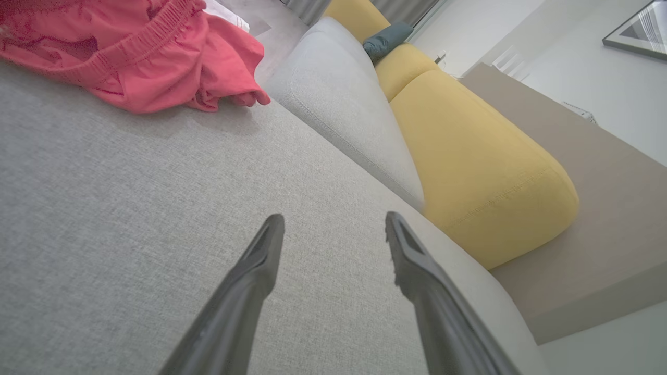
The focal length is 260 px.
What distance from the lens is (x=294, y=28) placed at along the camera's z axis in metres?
2.633

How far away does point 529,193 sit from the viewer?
672 mm

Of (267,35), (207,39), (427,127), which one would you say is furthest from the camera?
(267,35)

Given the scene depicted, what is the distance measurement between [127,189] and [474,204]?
79.0 cm

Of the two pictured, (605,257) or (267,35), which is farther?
(267,35)

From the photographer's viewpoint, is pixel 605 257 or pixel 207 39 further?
pixel 605 257

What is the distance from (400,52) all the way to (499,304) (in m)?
2.024

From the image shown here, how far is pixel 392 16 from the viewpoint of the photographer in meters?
3.187

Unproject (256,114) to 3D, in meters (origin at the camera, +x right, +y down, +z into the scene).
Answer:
(-0.102, -0.111, 0.335)

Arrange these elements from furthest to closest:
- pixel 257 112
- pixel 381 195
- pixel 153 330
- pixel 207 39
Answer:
1. pixel 381 195
2. pixel 257 112
3. pixel 207 39
4. pixel 153 330

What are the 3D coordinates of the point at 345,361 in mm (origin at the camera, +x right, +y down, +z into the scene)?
(9, 133, 205)

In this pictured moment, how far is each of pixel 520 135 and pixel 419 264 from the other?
3.113 ft

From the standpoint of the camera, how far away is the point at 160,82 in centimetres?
19.6

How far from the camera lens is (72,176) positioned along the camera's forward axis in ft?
0.500

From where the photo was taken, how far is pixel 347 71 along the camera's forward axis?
1031 mm

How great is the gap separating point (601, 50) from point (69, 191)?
2148 millimetres

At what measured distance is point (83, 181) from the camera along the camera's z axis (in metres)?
0.155

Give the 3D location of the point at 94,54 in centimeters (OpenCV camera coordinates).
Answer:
(-17.2, -10.4, 17.3)

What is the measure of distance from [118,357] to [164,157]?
0.141m

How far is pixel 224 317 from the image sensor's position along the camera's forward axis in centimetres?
6.2

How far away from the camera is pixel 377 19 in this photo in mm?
2386

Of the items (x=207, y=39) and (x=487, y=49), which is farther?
(x=487, y=49)

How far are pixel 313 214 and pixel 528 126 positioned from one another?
4.176 ft
